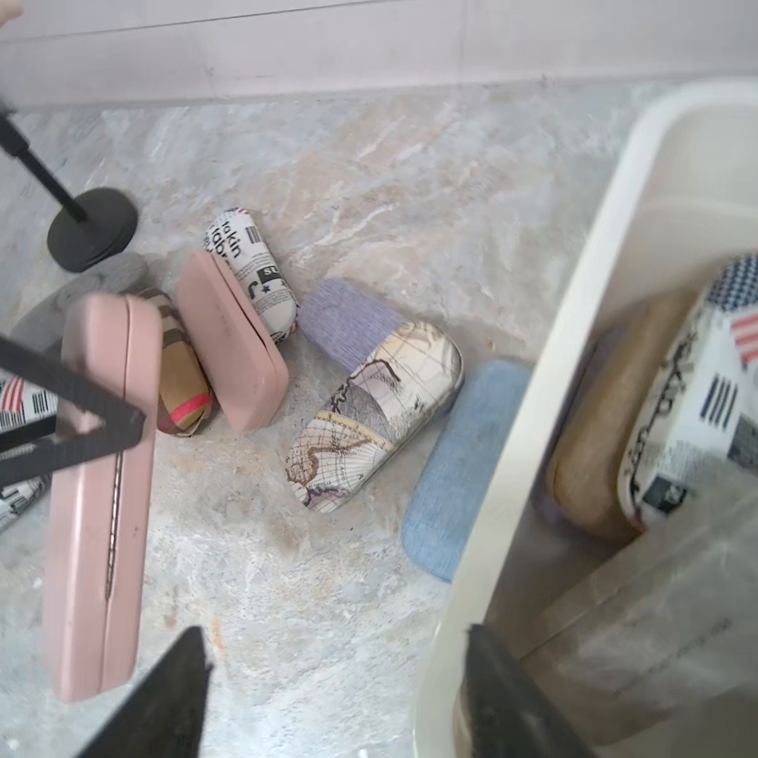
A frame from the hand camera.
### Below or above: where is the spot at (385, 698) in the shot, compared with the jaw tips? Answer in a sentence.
In the shot, the spot at (385, 698) is below the jaw tips.

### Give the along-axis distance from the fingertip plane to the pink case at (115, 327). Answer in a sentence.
Depth-wise, along the approach, the pink case at (115, 327) lies in front of the fingers by 5.7 inches.

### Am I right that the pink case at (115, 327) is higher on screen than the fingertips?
Yes.

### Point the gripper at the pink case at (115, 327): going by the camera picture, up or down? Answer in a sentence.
Seen from the hand camera, aiming at the pink case at (115, 327) calls for a shift up.

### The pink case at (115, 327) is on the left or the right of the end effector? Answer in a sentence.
With the gripper as reference, the pink case at (115, 327) sits to the left.

